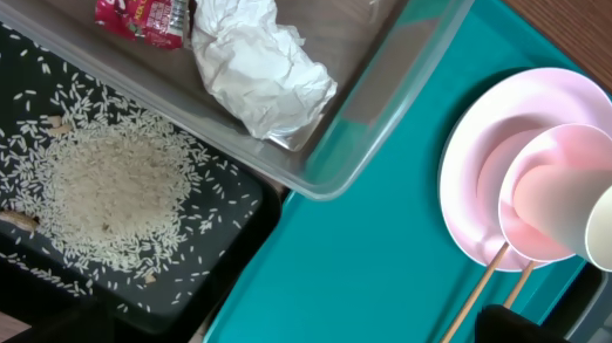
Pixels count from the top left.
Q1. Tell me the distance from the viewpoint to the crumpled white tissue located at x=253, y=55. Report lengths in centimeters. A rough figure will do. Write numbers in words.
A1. Twenty-five centimetres.

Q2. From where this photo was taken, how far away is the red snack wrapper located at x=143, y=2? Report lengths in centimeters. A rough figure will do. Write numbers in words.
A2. Twenty-six centimetres.

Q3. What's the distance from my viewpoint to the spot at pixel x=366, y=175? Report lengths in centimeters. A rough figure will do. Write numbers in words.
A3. Thirty-three centimetres.

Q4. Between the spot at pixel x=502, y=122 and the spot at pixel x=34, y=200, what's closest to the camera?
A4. The spot at pixel x=34, y=200.

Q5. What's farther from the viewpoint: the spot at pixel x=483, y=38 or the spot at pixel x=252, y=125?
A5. The spot at pixel x=483, y=38.

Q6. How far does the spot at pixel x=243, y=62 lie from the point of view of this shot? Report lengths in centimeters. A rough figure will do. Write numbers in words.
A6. Twenty-five centimetres.

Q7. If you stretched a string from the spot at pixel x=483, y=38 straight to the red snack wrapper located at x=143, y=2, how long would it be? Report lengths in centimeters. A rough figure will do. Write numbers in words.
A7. Twenty-seven centimetres.

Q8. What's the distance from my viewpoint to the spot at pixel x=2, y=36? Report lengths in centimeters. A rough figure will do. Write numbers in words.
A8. Twenty-six centimetres.

